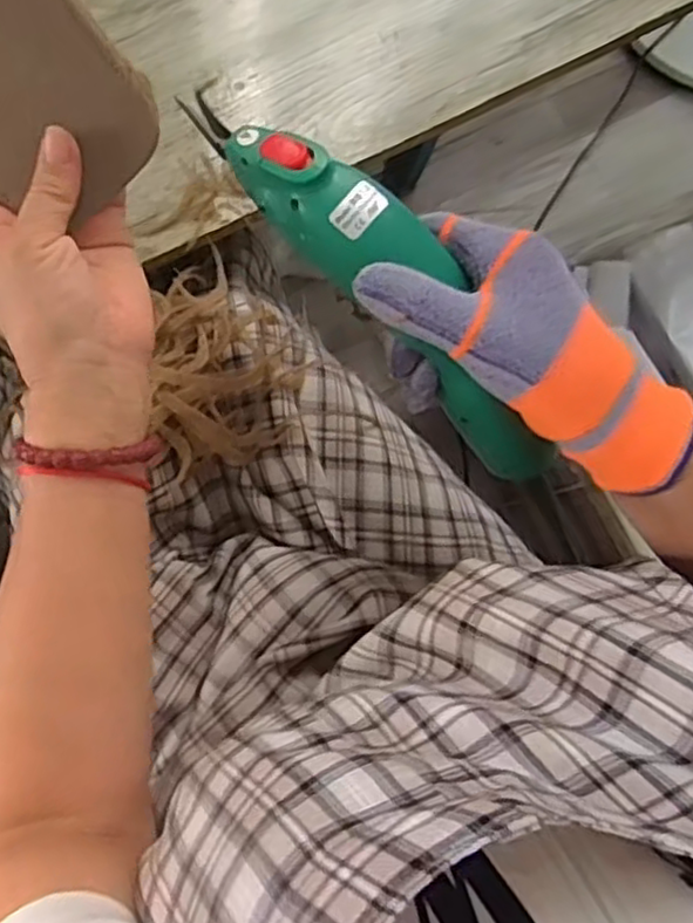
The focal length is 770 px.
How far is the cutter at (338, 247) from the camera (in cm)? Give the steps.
Opposite edges: (196, 93), (540, 478)
True size parallel to the image plane ≈ 23.4 cm
Size in the image = sqrt((540 - 196)^2 + (478 - 93)^2) = 516 px
Distance = focal length * true size / size in the image = 770 * 23.4 / 516 = 34.9 cm
